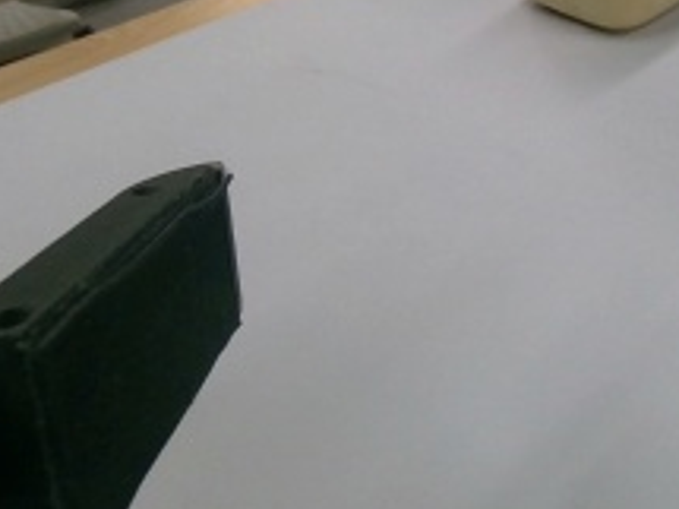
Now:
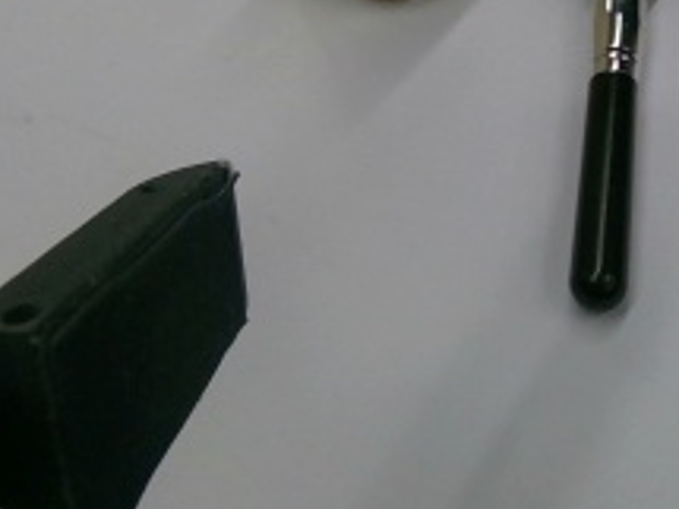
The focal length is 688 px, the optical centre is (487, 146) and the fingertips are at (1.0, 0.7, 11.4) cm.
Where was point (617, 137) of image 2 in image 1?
out of view
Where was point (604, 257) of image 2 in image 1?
out of view
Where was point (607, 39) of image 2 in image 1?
out of view
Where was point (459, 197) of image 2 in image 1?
[668, 159]
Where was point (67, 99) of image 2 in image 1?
[349, 63]
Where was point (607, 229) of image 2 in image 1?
out of view
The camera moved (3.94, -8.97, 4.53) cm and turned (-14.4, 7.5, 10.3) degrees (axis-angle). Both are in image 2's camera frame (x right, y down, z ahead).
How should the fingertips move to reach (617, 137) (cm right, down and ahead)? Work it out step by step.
Match in image 1: out of view, so can't triangulate
Depth by eye ≈ 21.3 cm
Right of the camera = (x - centre x) · depth / focal length = (617 - 487) · 21.3 / 688 = 4.0 cm
Down from the camera = (y - centre y) · depth / focal length = (137 - 146) · 21.3 / 688 = -0.3 cm
From the fingertips = (right, down, depth) - fingertips = (4.0, -0.3, 21.3) - (1.0, 0.7, 11.4) = (3.0, -1.0, 9.9) cm
Would closing now pinch that exact spot? no
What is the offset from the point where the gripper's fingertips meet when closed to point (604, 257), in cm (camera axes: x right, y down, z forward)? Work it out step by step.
Match in image 1: out of view, so can't triangulate
Depth by eye ≈ 19.0 cm
Right of the camera = (x - centre x) · depth / focal length = (604 - 487) · 19.0 / 688 = 3.2 cm
Down from the camera = (y - centre y) · depth / focal length = (257 - 146) · 19.0 / 688 = 3.1 cm
From the fingertips = (right, down, depth) - fingertips = (3.2, 3.1, 19.0) - (1.0, 0.7, 11.4) = (2.2, 2.4, 7.6) cm
Would closing now pinch that exact spot? no
